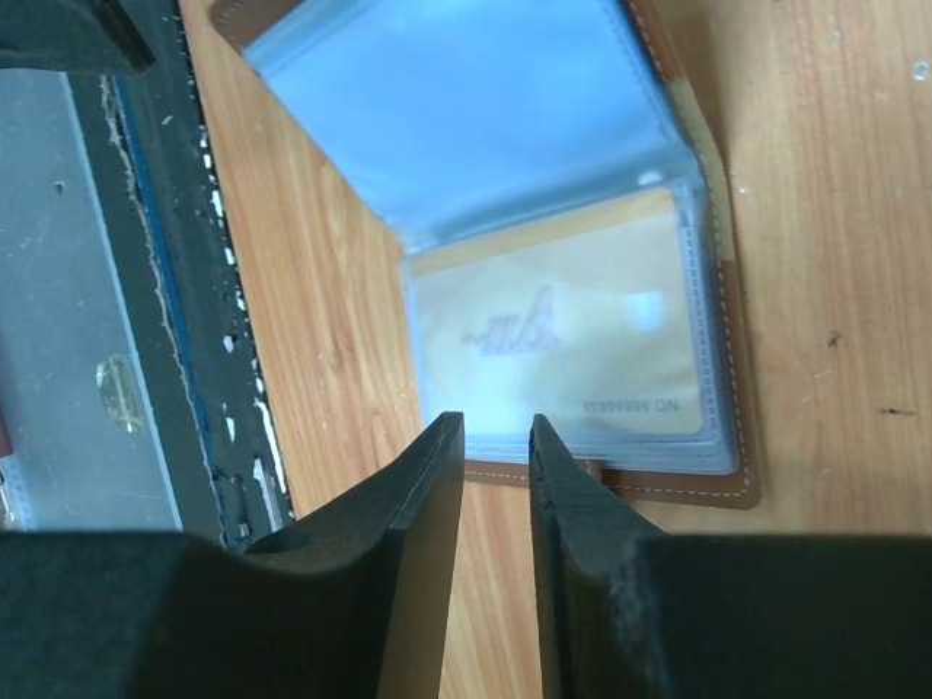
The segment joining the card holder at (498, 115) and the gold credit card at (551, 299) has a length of 4 centimetres.
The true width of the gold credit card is 5 centimetres.
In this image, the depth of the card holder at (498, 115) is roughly 14 centimetres.
